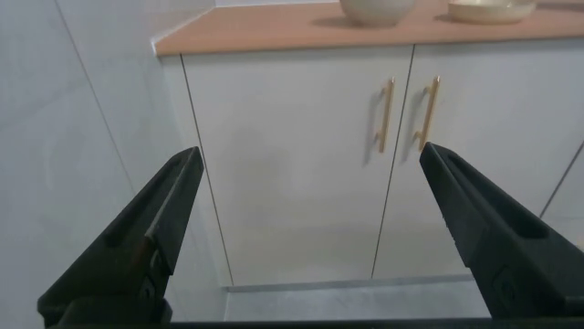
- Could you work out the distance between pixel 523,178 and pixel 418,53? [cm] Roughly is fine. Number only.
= 43
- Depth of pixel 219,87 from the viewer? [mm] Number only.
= 523
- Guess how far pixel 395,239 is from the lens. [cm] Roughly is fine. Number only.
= 78
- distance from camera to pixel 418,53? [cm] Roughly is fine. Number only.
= 51
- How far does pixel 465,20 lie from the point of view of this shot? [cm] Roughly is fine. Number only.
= 53
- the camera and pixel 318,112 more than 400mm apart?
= Yep.
